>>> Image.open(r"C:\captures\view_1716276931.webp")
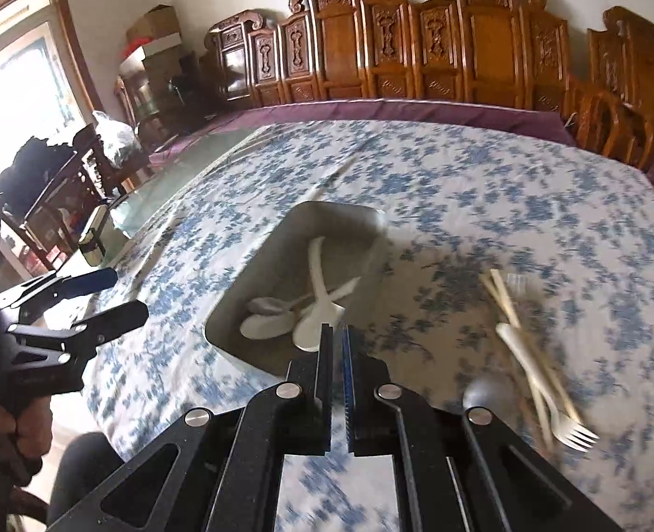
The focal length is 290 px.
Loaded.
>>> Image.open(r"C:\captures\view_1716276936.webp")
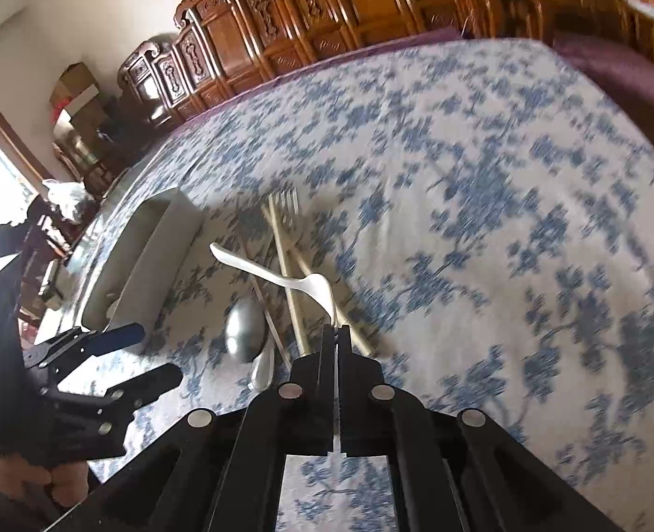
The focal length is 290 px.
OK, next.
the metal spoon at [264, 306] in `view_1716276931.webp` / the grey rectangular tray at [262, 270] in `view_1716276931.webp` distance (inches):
1.9
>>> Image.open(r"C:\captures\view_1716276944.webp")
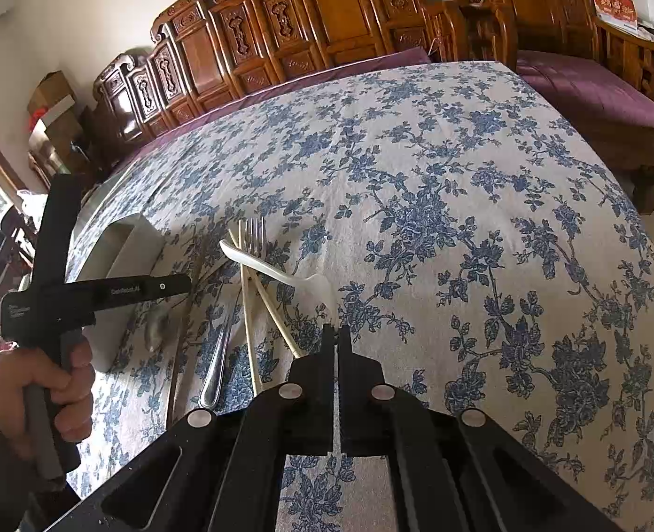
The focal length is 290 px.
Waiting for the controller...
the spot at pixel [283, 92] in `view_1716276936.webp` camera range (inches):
21.4
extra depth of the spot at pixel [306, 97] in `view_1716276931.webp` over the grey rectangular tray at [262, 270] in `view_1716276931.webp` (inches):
39.9
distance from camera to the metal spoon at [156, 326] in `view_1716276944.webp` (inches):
10.3
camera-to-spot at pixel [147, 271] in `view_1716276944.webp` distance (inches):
12.6
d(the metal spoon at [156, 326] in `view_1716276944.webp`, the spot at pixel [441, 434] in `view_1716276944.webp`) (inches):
11.4
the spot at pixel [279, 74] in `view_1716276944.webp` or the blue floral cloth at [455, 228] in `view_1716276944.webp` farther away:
spot at pixel [279, 74] in `view_1716276944.webp`
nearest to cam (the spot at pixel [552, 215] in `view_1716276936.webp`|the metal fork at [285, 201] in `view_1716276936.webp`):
spot at pixel [552, 215] in `view_1716276936.webp`
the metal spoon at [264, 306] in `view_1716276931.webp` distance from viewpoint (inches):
11.4
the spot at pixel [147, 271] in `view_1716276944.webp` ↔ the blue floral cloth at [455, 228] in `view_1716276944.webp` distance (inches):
13.8
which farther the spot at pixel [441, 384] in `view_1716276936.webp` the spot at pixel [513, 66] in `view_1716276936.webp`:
spot at pixel [513, 66] in `view_1716276936.webp`
